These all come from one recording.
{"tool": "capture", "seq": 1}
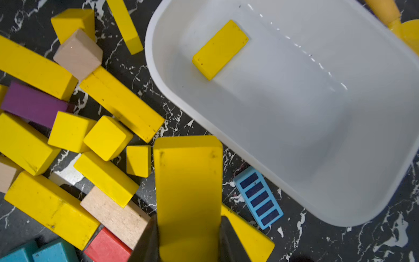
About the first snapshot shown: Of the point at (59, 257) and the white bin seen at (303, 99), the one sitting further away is the white bin seen at (303, 99).
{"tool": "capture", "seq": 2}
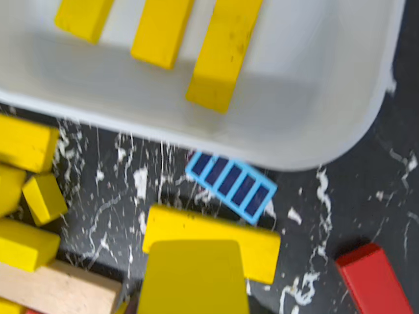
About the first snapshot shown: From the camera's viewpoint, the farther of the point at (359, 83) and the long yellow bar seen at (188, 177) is the point at (359, 83).
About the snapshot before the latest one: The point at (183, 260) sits 0.080 m from the camera.
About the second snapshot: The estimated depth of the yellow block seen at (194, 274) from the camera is 0.087 m.
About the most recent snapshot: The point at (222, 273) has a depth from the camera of 0.088 m.
